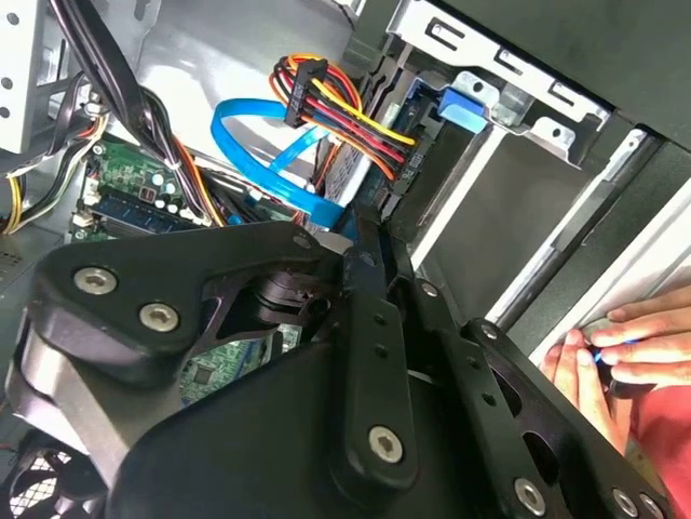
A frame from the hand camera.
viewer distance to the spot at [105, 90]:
20.1 cm
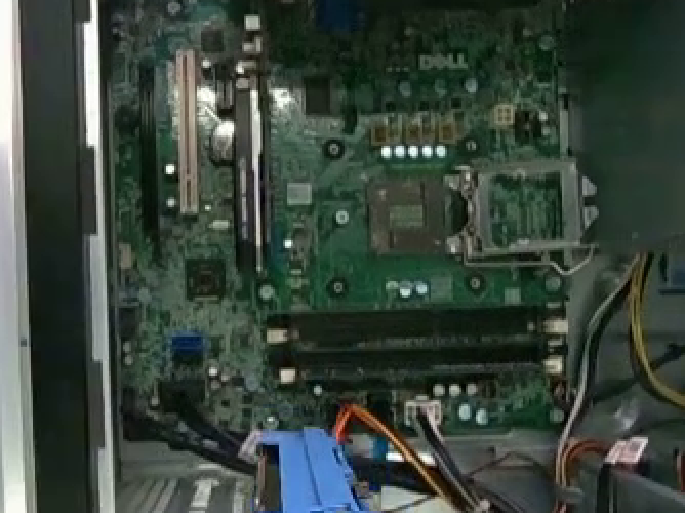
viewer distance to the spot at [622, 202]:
40.6 cm
